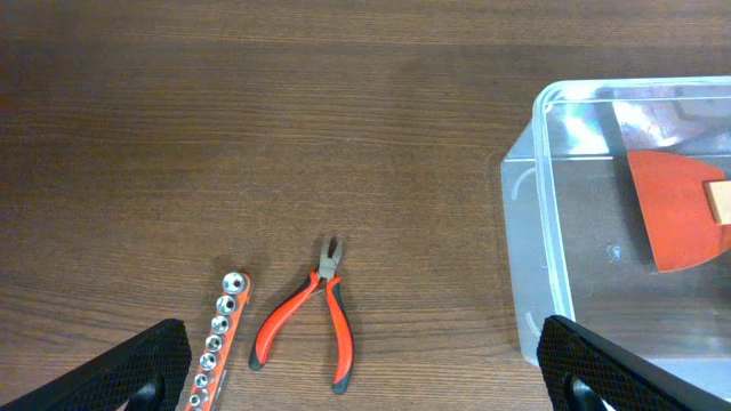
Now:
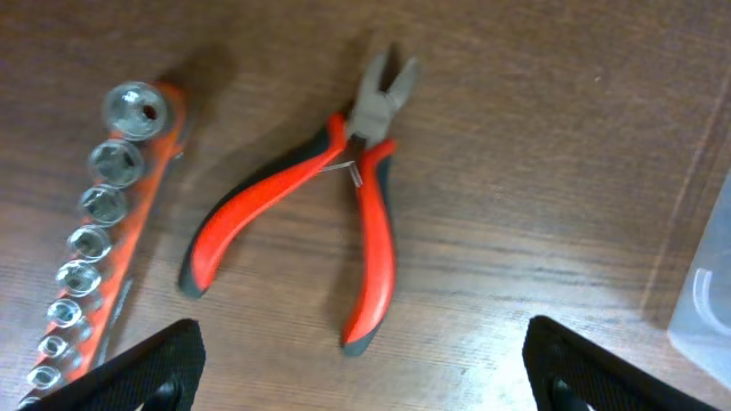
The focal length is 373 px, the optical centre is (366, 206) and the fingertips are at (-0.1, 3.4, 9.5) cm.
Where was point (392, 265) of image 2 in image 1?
[350, 339]
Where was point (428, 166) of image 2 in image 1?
[360, 286]
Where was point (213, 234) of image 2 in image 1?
[263, 336]
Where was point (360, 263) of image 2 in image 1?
[336, 341]
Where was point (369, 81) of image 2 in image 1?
[323, 254]
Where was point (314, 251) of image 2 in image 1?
[314, 339]
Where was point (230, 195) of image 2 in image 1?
[269, 316]
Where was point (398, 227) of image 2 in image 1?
[352, 318]
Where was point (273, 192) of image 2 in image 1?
[289, 308]
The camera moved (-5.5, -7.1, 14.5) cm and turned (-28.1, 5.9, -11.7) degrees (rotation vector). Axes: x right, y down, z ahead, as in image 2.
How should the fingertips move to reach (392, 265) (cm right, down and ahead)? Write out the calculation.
Match in image 1: (350, 339)
Lens distortion: small
Corrected for the turn = (350, 339) rotated by (28.1, -5.9, 11.7) degrees = (305, 142)
Shift in y = 142 - 265 = -123 px
Pixels from centre = 142 - 206 = -64 px
Depth = (focal length · move down - pixels from centre · move ahead) / shift = (373 · (-7.1) - (-64) · 14.5) / (-123) = (-2648.3 - (-928)) / (-123) = -1720.3 / (-123) = 14.0 cm
Right of the camera = (x - centre x) · depth / focal length = (392 - 366) · 14.0 / 373 = 1.0 cm
Down from the camera = (y - centre y) · depth / focal length = (265 - 206) · 14.0 / 373 = 2.2 cm
From the fingertips = (right, down, depth) - fingertips = (1.0, 2.2, 14.0) - (-0.1, 3.4, 9.5) = (1.1, -1.2, 4.5) cm
Between the fingers? no
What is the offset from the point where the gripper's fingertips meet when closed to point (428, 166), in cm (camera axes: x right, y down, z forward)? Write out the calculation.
Match in image 1: (360, 286)
Lens distortion: small
Corrected for the turn = (360, 286) rotated by (28.1, -5.9, 11.7) degrees = (323, 93)
Shift in x = 323 - 428 = -105 px
Pixels from centre = 323 - 366 = -43 px
Depth = (focal length · move right - pixels from centre · move ahead) / shift = (373 · (-5.5) - (-43) · 14.5) / (-105) = (-2051.5 - (-623.5)) / (-105) = -1428 / (-105) = 13.6 cm
Right of the camera = (x - centre x) · depth / focal length = (428 - 366) · 13.6 / 373 = 2.3 cm
Down from the camera = (y - centre y) · depth / focal length = (166 - 206) · 13.6 / 373 = -1.5 cm
From the fingertips = (right, down, depth) - fingertips = (2.3, -1.5, 13.6) - (-0.1, 3.4, 9.5) = (2.4, -4.9, 4.1) cm
Between the fingers? no
